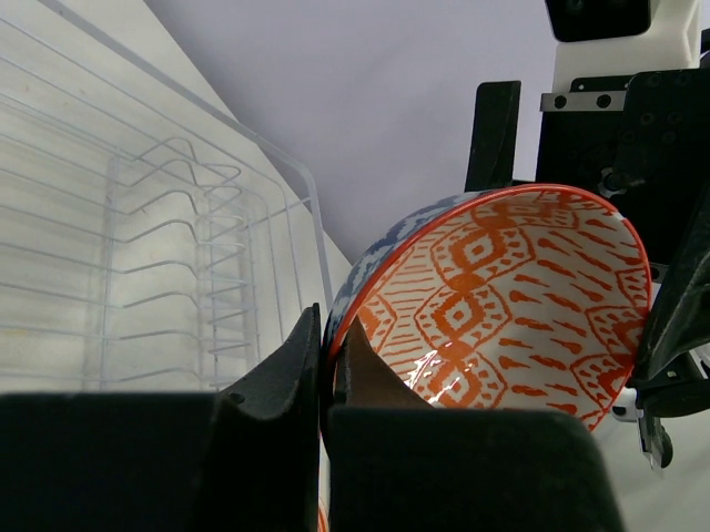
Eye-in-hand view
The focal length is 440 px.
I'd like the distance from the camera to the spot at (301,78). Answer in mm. 630
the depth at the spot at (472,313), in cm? 17.9
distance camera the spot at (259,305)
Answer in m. 0.533
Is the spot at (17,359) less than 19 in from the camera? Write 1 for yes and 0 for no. 1
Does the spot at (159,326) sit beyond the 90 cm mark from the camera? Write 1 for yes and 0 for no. 0
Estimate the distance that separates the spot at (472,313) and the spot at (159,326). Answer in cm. 32.4
